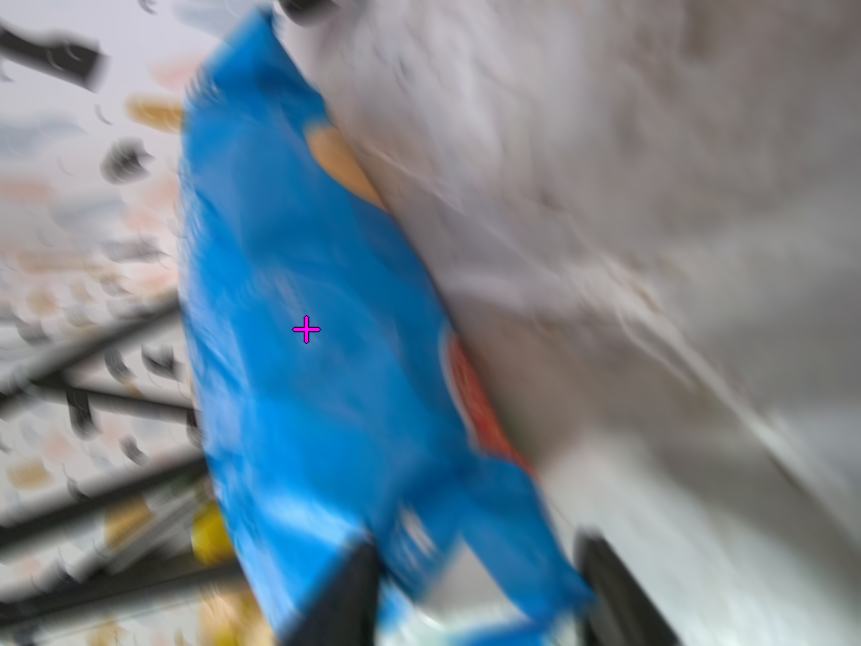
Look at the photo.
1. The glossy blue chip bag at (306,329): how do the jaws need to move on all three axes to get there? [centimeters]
left: 4.6cm / up: 3.3cm / forward: 3.6cm
